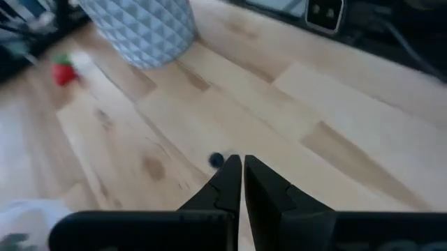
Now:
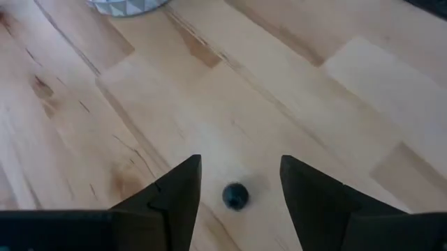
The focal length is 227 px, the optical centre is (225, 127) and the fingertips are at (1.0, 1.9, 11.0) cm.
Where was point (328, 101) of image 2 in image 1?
[276, 102]
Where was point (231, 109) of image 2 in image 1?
[215, 113]
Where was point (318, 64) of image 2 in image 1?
[270, 81]
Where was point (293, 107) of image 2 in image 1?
[254, 108]
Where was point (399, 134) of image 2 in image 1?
[319, 116]
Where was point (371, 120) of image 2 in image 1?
[302, 110]
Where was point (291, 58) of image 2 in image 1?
[253, 80]
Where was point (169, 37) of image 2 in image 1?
[178, 76]
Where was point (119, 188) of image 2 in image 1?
[148, 167]
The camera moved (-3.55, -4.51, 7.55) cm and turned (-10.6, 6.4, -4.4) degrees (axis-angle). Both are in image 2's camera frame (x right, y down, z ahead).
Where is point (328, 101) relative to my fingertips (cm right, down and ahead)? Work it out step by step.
Match in image 1: (276, 102)
Lens distortion: small
Corrected for the turn = (276, 102) rotated by (10.6, -6.4, 4.4) degrees = (255, 62)
Shift in x = 255 - 328 = -73 px
Pixels from centre = 255 - 225 = 30 px
Depth = (focal length * move right - pixels from centre * move ahead) / shift = (227 * (-3.55) - 30 * 7.55) / (-73) = (-805.85 - 226.5) / (-73) = -1032.35 / (-73) = 14.1 cm
Right of the camera = (x - centre x) * depth / focal length = (328 - 225) * 14.1 / 227 = 6.4 cm
Down from the camera = (y - centre y) * depth / focal length = (101 - 127) * 14.1 / 227 = -1.6 cm
From the fingertips = (right, down, depth) - fingertips = (6.4, -1.6, 14.1) - (1.0, 1.9, 11.0) = (5.4, -3.5, 3.1) cm
Between the fingers? no
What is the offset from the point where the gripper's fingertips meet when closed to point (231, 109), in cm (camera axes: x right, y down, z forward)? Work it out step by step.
Match in image 1: (215, 113)
Lens distortion: small
Corrected for the turn = (215, 113) rotated by (10.6, -6.4, 4.4) degrees = (191, 68)
Shift in y = 68 - 109 = -41 px
Pixels from centre = 68 - 127 = -59 px
Depth = (focal length * move down - pixels from centre * move ahead) / shift = (227 * (-4.51) - (-59) * 7.55) / (-41) = (-1023.77 - (-445.45)) / (-41) = -578.32 / (-41) = 14.1 cm
Right of the camera = (x - centre x) * depth / focal length = (231 - 225) * 14.1 / 227 = 0.4 cm
Down from the camera = (y - centre y) * depth / focal length = (109 - 127) * 14.1 / 227 = -1.1 cm
From the fingertips = (right, down, depth) - fingertips = (0.4, -1.1, 14.1) - (1.0, 1.9, 11.0) = (-0.6, -3.0, 3.1) cm
Between the fingers? no
